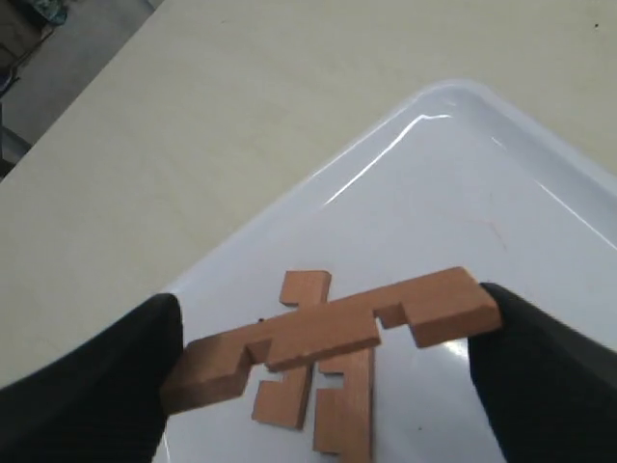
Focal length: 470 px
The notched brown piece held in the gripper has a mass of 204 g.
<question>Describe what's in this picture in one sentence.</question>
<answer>A dark two-fingered gripper holds a notched reddish-brown piece above a white tray with more brown pieces in it, on a pale surface.</answer>
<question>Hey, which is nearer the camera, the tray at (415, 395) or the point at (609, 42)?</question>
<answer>tray at (415, 395)</answer>
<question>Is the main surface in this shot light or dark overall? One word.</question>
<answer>Light</answer>
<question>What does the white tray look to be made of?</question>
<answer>Shiny, smooth plastic</answer>
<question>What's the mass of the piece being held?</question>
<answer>The held piece has a mass of 204 g.</answer>
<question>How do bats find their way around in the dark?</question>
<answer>Most bats use echolocation, making high-pitched calls and listening for the echoes.</answer>
